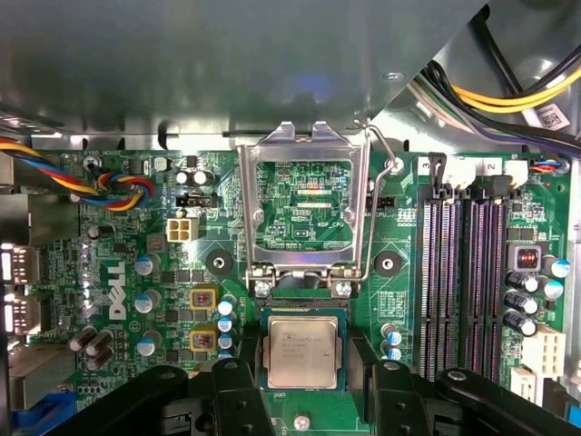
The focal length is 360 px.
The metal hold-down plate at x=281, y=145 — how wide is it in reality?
48 millimeters
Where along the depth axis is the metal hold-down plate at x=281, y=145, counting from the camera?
132 millimeters
